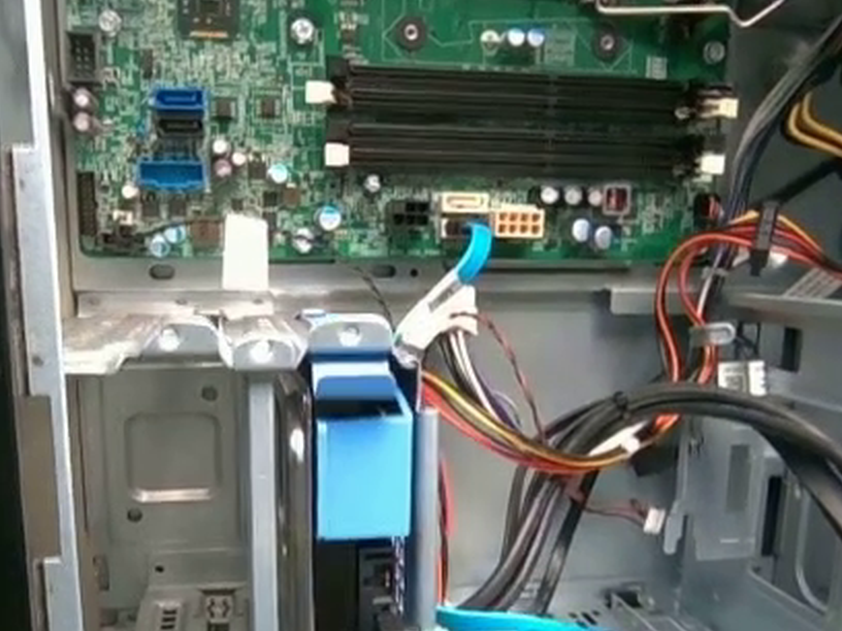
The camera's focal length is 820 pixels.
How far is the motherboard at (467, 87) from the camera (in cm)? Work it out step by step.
Physical span ≈ 24.0 cm
Endpoints: (67, 87), (721, 87)
Span in the image = 721 − 67 = 654 px
Depth = focal length × physical span / span in the image = 820 × 24.0 / 654 = 30.1 cm
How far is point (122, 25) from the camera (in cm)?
28.2
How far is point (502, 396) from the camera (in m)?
0.311
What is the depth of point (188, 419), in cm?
32.6
